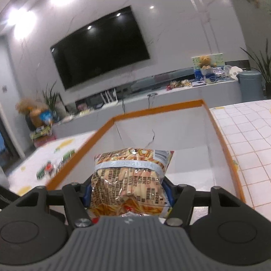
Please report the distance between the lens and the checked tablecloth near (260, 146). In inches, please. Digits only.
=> 11.0
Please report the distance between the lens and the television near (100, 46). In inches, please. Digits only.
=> 60.9
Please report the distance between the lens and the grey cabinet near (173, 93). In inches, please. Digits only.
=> 58.1
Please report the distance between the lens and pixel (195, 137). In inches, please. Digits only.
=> 11.6
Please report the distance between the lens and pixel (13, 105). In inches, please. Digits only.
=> 85.9
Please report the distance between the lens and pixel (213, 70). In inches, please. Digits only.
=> 54.6
